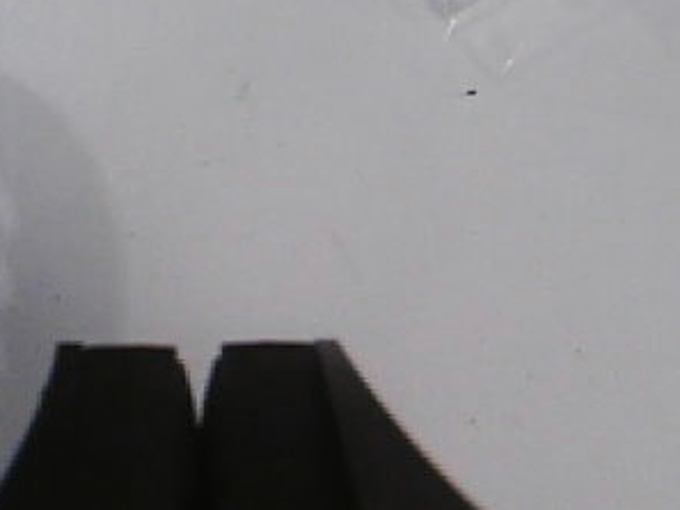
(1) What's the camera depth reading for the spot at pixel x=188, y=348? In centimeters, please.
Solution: 32.0 centimetres or so.
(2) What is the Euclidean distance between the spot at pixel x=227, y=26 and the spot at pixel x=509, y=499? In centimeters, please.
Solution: They're about 16.1 centimetres apart.
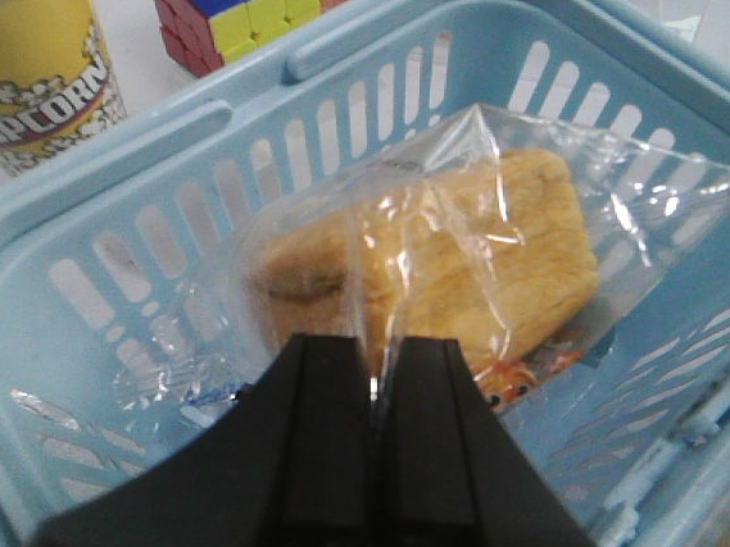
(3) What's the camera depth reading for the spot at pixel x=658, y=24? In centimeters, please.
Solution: 27.0 centimetres or so.
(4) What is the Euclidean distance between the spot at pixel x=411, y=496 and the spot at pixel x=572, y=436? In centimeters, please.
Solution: They're about 29.4 centimetres apart.
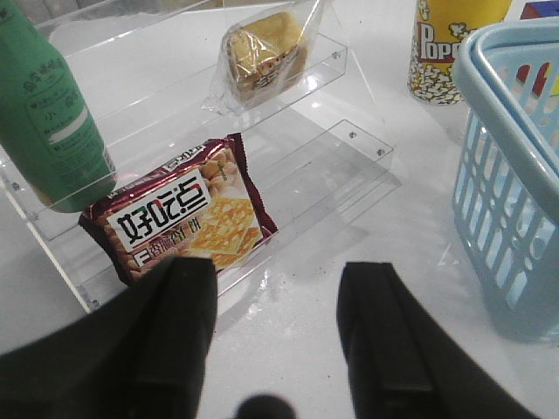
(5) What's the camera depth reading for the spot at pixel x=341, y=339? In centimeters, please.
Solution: 10.6 centimetres or so.
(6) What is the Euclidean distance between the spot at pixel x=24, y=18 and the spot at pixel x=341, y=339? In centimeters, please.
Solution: They're about 28.2 centimetres apart.
